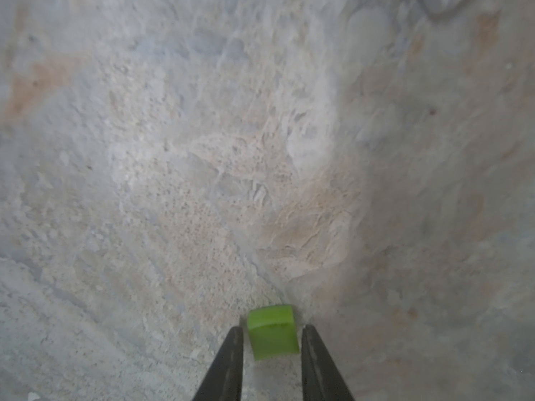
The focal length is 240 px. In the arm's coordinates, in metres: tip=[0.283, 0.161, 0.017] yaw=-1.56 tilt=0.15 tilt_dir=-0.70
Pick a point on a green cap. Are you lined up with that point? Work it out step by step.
Green cap: at (273, 337)
Going straight down, the gripper lands at: (273, 335)
Error right in the image ≈ 0.000 m
Error up in the image ≈ 0.002 m
Image right, in the arm's axes = (cos(yaw), sin(yaw)) = (cos(-1.56), sin(-1.56)) = (0.011, -1.000)
Image up, in the arm's axes = (-sin(yaw), cos(yaw)) = (1.000, 0.011)
Move = error right × image right + error up × image up = 0.000 × (0.011, -1.000) + 0.002 × (1.000, 0.011) = (0.002, 0.000) m
Target = tip + move = (0.283, 0.161) + (0.002, 0.000) = (0.285, 0.161) m
Length of the move = √(0.002² + 0.000²) = 0.002 m
Lined up (within 0.02 m)? 0.002 < 0.02, so yes
